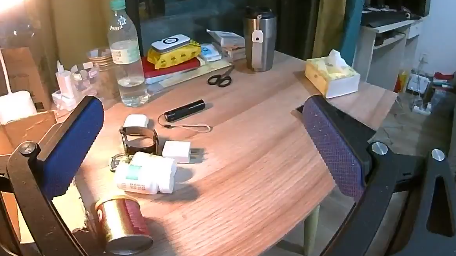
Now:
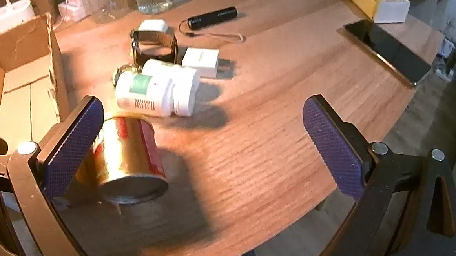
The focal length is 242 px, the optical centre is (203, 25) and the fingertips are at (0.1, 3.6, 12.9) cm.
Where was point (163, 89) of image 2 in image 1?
[150, 175]
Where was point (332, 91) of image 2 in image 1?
[280, 167]
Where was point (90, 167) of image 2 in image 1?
[99, 231]
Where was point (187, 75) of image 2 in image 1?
[167, 163]
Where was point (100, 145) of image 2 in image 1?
[104, 216]
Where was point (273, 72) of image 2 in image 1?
[233, 155]
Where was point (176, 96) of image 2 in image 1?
[160, 180]
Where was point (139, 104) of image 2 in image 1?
[133, 186]
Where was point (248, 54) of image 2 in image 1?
[214, 141]
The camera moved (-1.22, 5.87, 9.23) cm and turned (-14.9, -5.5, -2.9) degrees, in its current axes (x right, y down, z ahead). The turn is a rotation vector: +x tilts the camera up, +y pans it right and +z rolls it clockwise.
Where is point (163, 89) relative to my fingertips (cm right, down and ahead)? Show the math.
Same point in image 1: (150, 175)
Lens distortion: too large to triangulate
Estimated depth: about 22.2 cm
Right of the camera: about -3.8 cm
Down from the camera: about 6.1 cm
From the fingertips = (right, down, depth) - fingertips = (-3.8, 6.1, 22.2) - (0.1, 3.6, 12.9) = (-3.9, 2.5, 9.3) cm
Is that point where the fingertips would close? no
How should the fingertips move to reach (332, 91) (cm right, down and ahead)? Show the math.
Same point in image 1: (280, 167)
Lens distortion: too large to triangulate
Estimated depth: about 25.1 cm
Right of the camera: about 15.4 cm
Down from the camera: about 7.8 cm
From the fingertips = (right, down, depth) - fingertips = (15.4, 7.8, 25.1) - (0.1, 3.6, 12.9) = (15.3, 4.2, 12.2) cm
Is that point where the fingertips would close? no
